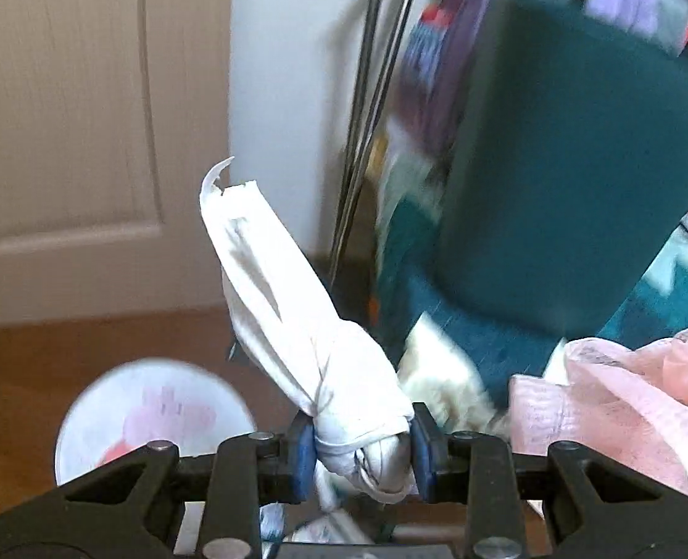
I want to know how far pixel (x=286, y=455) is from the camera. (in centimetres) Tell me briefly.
Close to 10.0 cm.
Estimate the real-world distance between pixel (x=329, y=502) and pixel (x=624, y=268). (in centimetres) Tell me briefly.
Around 34.0 cm.
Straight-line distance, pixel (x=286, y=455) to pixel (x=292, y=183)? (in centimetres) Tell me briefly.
~75.2 cm
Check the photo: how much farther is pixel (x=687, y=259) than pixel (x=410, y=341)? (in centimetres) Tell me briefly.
by 16.7 cm
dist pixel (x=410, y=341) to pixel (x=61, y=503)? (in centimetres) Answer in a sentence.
I'd say 35.7 cm.
